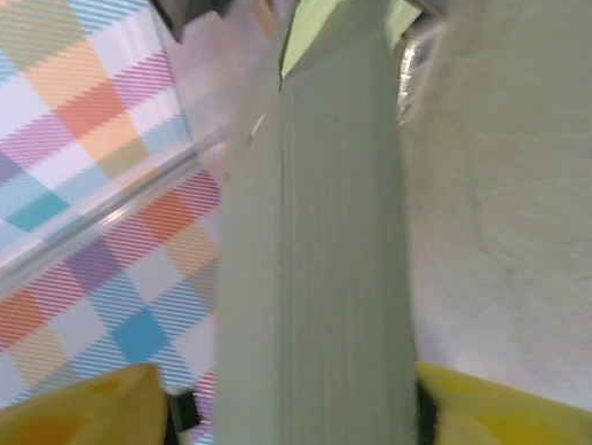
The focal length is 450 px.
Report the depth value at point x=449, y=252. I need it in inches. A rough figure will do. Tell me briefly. Depth: 11 inches.
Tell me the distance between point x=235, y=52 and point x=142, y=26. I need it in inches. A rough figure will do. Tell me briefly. Just about 11 inches.
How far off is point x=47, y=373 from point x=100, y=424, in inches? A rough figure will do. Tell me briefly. Close to 36 inches.
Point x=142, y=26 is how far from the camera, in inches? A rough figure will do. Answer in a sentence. That's 22 inches.
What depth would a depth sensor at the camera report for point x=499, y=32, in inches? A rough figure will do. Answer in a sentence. That's 6 inches.
